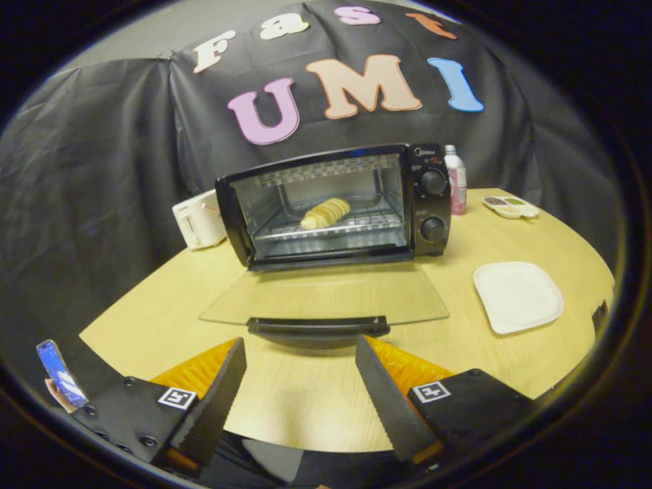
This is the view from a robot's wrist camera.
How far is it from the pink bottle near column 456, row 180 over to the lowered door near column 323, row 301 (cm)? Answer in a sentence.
I get 45cm.
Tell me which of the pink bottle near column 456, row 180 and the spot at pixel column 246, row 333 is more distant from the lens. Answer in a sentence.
The pink bottle near column 456, row 180 sits farther back.
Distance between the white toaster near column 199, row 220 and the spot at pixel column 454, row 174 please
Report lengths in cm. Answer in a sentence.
That's roughly 68cm.
